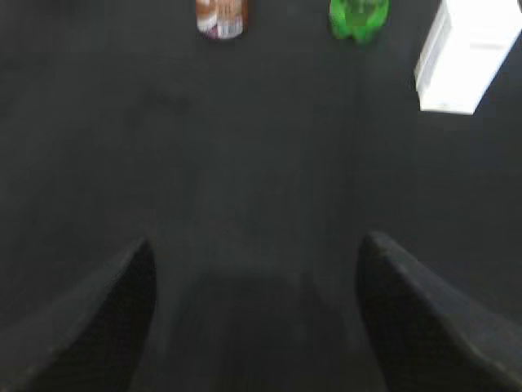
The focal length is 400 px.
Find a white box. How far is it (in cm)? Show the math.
Location: (469, 53)
Edges: (427, 38), (499, 68)
Size in pixels = sqrt((499 - 427)^2 + (68 - 38)^2) = 78 px
Physical size ≈ 6.3 cm
Depth = focal length * physical size / size in pixels = 400 * 6.3 / 78 = 32.3 cm
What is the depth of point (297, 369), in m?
0.245
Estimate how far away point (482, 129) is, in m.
0.348
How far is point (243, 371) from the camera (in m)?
0.244
